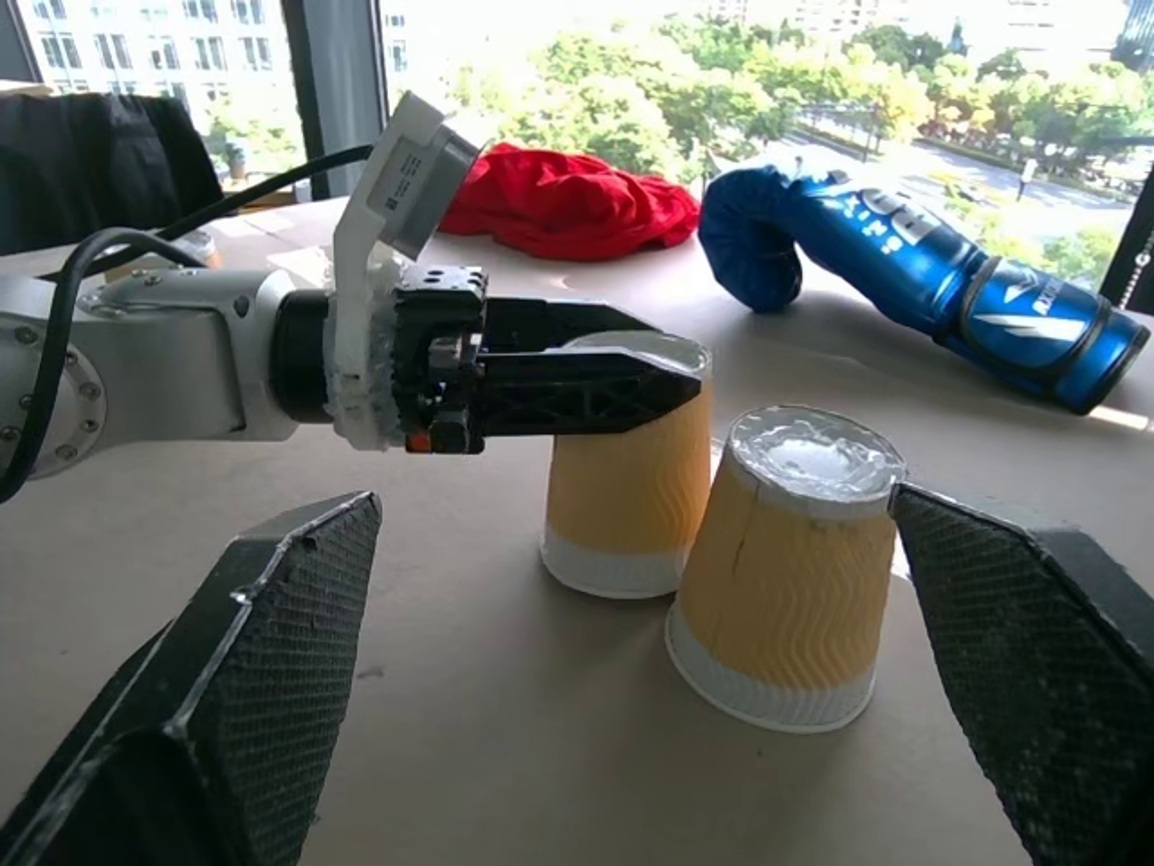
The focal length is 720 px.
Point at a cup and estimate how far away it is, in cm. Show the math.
Position in the image: (776, 617)
Edge pixels: (756, 724), (819, 411)
Apparent size = sqrt((819 - 756)^2 + (724 - 411)^2) = 319 px
Actual size: about 9.6 cm
Depth = focal length * actual size / apparent size = 720 * 9.6 / 319 = 21.7 cm
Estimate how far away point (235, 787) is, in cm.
6.2
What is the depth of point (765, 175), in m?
0.441
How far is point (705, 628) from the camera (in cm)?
22.4
